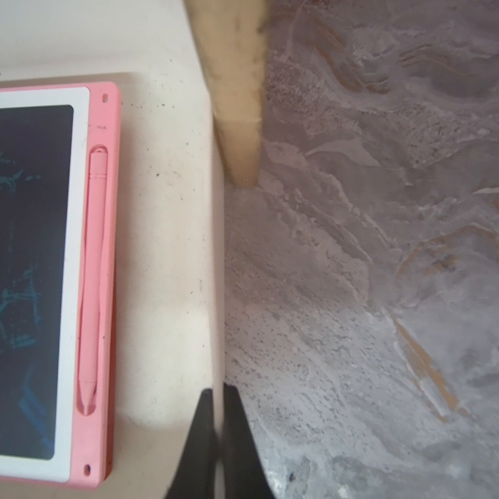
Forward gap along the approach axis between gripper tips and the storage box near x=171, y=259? Approximately 0.074 m.
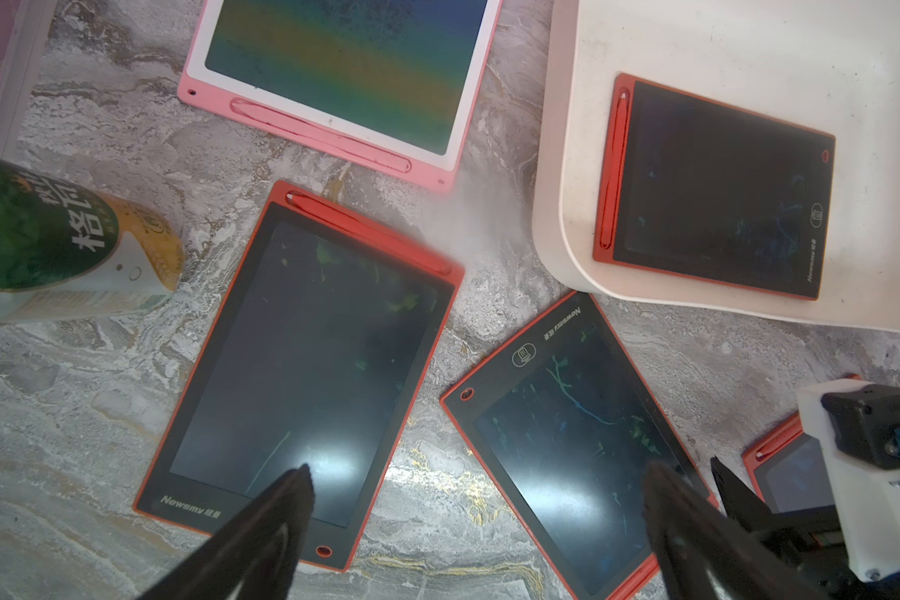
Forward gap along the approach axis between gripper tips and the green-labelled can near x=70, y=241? Approximately 0.078 m.
